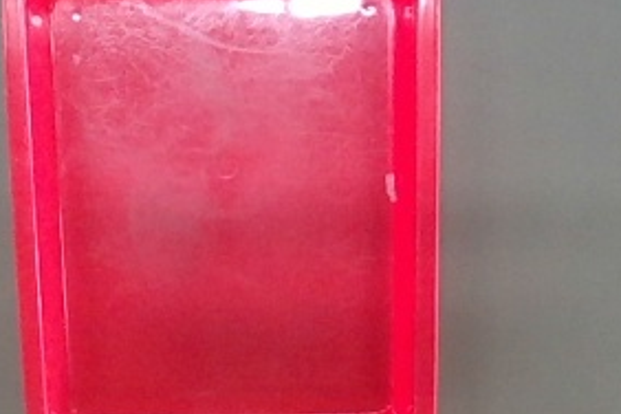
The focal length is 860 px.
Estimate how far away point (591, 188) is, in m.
0.56
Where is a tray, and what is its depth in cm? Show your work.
Pixel: (227, 104)
Edges: (14, 204), (437, 204)
Span in pixels = 437 − 14 = 423 px
Actual span ≈ 26.5 cm
Depth = focal length × actual span ÷ span in pixels = 860 × 26.5 ÷ 423 = 53.9 cm
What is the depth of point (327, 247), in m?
0.56
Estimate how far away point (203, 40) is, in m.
0.55
